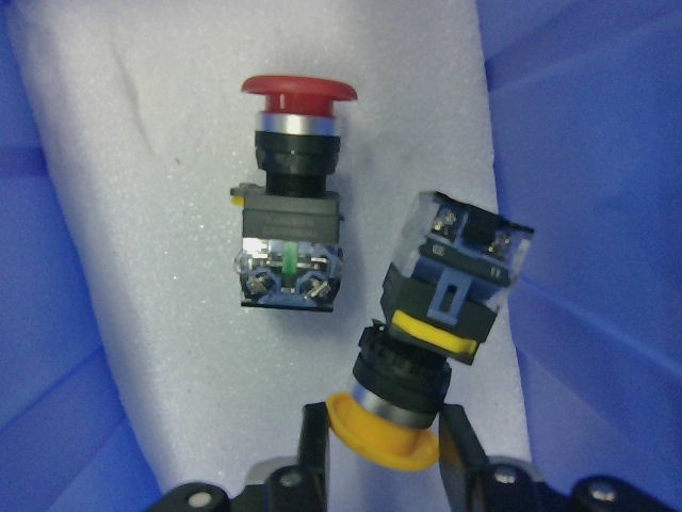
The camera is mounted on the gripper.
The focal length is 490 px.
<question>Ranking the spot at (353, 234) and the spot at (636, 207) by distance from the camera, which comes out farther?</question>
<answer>the spot at (353, 234)</answer>
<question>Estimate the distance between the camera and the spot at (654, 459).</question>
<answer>12.4 cm</answer>
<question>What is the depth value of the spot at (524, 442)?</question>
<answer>21.7 cm</answer>
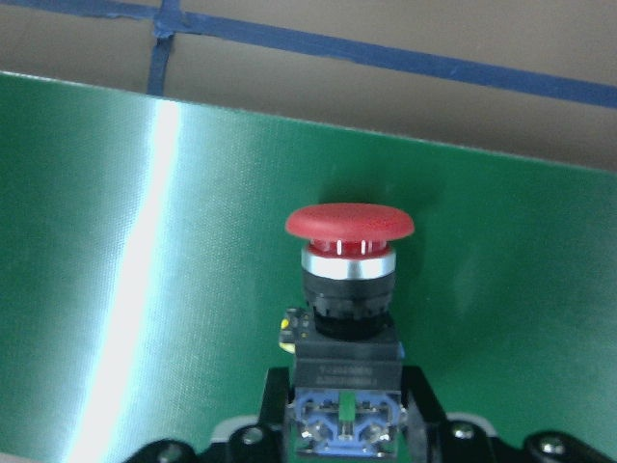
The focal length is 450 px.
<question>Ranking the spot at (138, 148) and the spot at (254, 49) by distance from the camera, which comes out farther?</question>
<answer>the spot at (254, 49)</answer>
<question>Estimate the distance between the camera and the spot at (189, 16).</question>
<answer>22.2 cm</answer>
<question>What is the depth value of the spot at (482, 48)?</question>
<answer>21.5 cm</answer>
